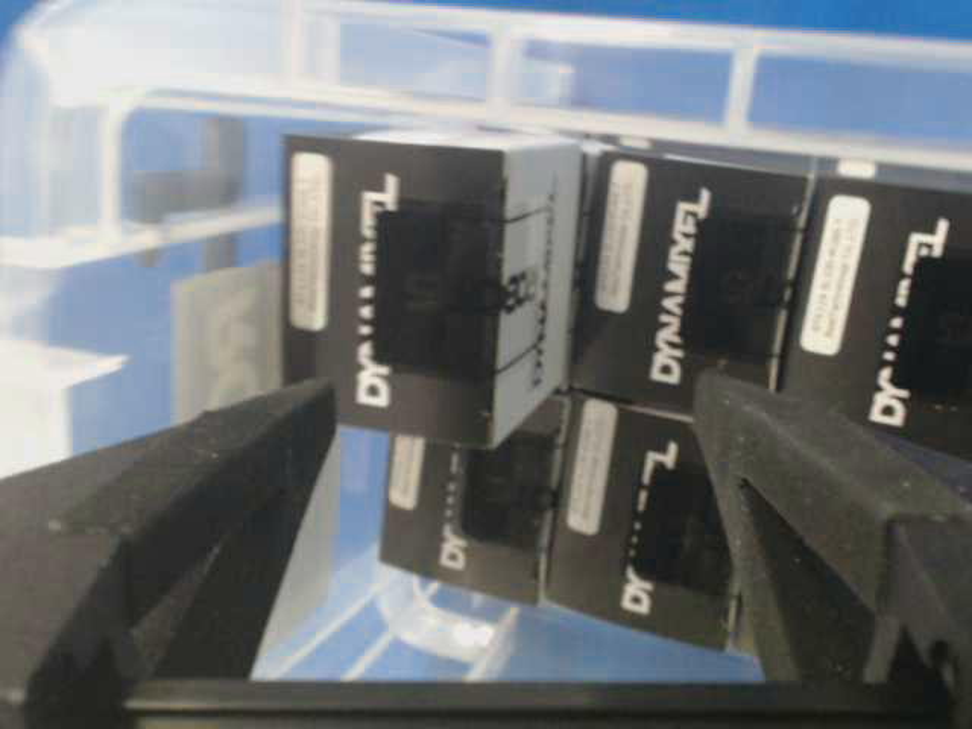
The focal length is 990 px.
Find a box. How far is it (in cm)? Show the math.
Pixel: (430, 251)
Endpoints: (430, 437), (433, 133)
Apparent span = √((433 − 430)² + (437 − 133)²) = 304 px
Physical span ≈ 5.8 cm
Distance = focal length × physical span ÷ apparent span = 990 × 5.8 ÷ 304 = 18.9 cm
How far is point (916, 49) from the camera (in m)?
0.11
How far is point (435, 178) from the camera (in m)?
0.18
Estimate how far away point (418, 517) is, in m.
0.26
